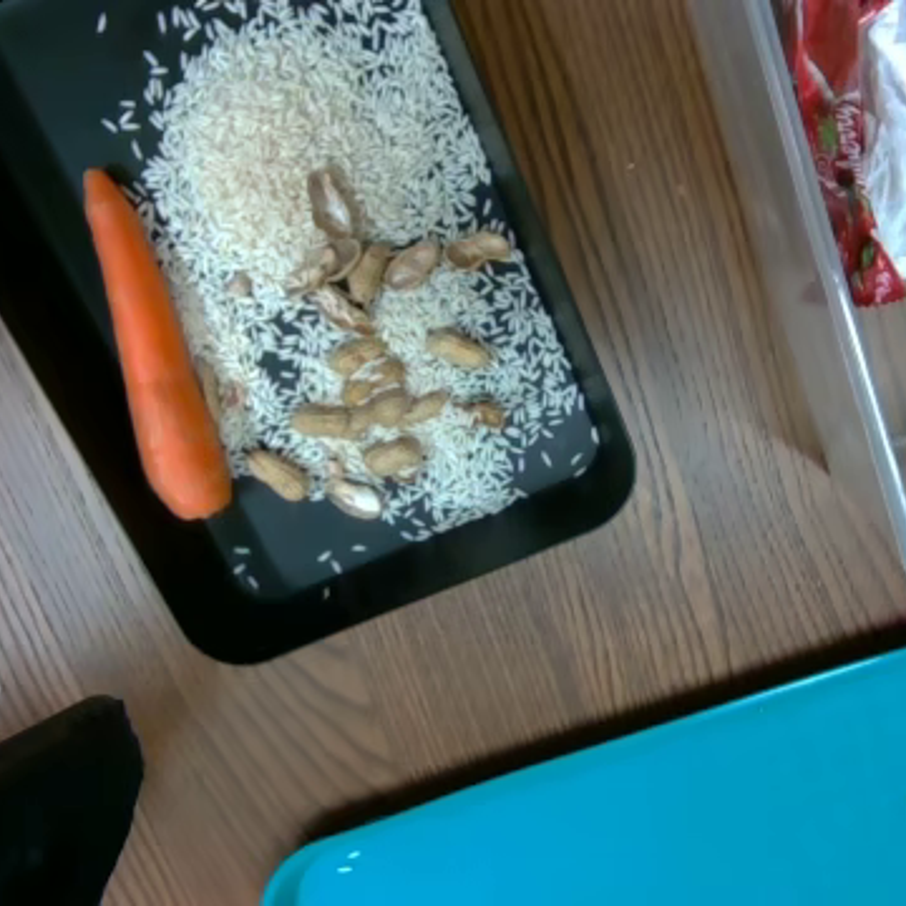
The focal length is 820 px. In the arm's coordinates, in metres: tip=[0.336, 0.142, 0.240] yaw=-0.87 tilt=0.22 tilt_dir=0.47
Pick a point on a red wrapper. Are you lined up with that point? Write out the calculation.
Red wrapper: pixel (814, 41)
Spot straight below the gripper: (498, 397)
Offset right in the picture ~ 0.106 m
Offset up in the picture ~ 0.126 m
Picture right, in the arm's axes = (cos(yaw), sin(yaw)) = (cos(-0.87), sin(-0.87)) = (0.645, -0.764)
Picture up, in the arm's axes = (-sin(yaw), cos(yaw)) = (0.764, 0.645)
Move = offset right * picture right + offset up * picture up = 0.106 * (0.645, -0.764) + 0.126 * (0.764, 0.645) = (0.165, 0.000) m
New position = tip + move = (0.336, 0.142) + (0.165, 0.000) = (0.501, 0.142) m
Distance to move = sqrt(0.165**2 + 0.000**2) = 0.165 m
Lined up (within 0.02 m)? 0.165 >= 0.02, so no
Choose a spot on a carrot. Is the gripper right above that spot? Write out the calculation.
Carrot: pixel (177, 436)
Spot straight below the gripper: (498, 397)
Offset right in the picture ~ -0.121 m
Offset up in the picture ~ -0.012 m
Picture right, in the arm's axes = (cos(yaw), sin(yaw)) = (cos(-0.87), sin(-0.87)) = (0.645, -0.764)
Picture up, in the arm's axes = (-sin(yaw), cos(yaw)) = (0.764, 0.645)
Move = offset right * picture right + offset up * picture up = -0.121 * (0.645, -0.764) + (-0.012) * (0.764, 0.645) = (-0.087, 0.085) m
New position = tip + move = (0.336, 0.142) + (-0.087, 0.085) = (0.249, 0.227) m
Distance to move = sqrt((-0.087)**2 + 0.085**2) = 0.122 m
Lined up (within 0.02 m)? 0.122 >= 0.02, so no
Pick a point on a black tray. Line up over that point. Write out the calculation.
Black tray: pixel (3, 184)
Spot straight below the gripper: (498, 397)
Offset right in the picture ~ -0.184 m
Offset up in the picture ~ 0.080 m
Picture right, in the arm's axes = (cos(yaw), sin(yaw)) = (cos(-0.87), sin(-0.87)) = (0.645, -0.764)
Picture up, in the arm's axes = (-sin(yaw), cos(yaw)) = (0.764, 0.645)
Move = offset right * picture right + offset up * picture up = -0.184 * (0.645, -0.764) + 0.080 * (0.764, 0.645) = (-0.058, 0.192) m
New position = tip + move = (0.336, 0.142) + (-0.058, 0.192) = (0.278, 0.334) m
Distance to move = sqrt((-0.058)**2 + 0.192**2) = 0.201 m
Lined up before moving (within 0.02 m)? 0.201 >= 0.02, so no
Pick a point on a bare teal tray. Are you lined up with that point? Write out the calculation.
Bare teal tray: pixel (736, 806)
Spot straight below the gripper: (498, 397)
Offset right in the picture ~ 0.112 m
Offset up in the picture ~ -0.196 m
Picture right, in the arm's axes = (cos(yaw), sin(yaw)) = (cos(-0.87), sin(-0.87)) = (0.645, -0.764)
Picture up, in the arm's axes = (-sin(yaw), cos(yaw)) = (0.764, 0.645)
Move = offset right * picture right + offset up * picture up = 0.112 * (0.645, -0.764) + (-0.196) * (0.764, 0.645) = (-0.078, -0.212) m
New position = tip + move = (0.336, 0.142) + (-0.078, -0.212) = (0.258, -0.070) m
Distance to move = sqrt((-0.078)**2 + (-0.212)**2) = 0.226 m
Lined up (within 0.02 m)? 0.226 >= 0.02, so no
